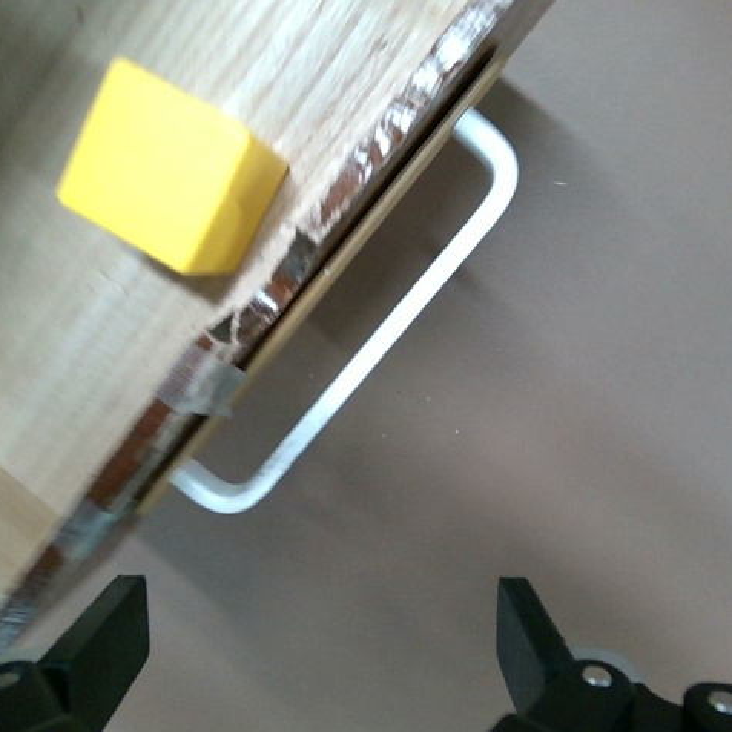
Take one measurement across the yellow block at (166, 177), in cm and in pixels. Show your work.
Physical size ≈ 4.9 cm
Opposite edges: (130, 243), (208, 105)
Size in the image = √((208 − 130)² + (243 − 105)²) = 159 px
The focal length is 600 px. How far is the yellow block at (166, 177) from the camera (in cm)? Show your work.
Distance = focal length × physical size ÷ size in the image = 600 × 4.9 ÷ 159 = 18.5 cm
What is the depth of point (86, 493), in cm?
18.7
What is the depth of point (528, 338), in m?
0.341
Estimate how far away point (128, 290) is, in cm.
24.4
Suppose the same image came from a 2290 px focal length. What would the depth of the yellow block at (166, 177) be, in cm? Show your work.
Distance = focal length × physical size ÷ size in the image = 2290 × 4.9 ÷ 159 = 70.6 cm
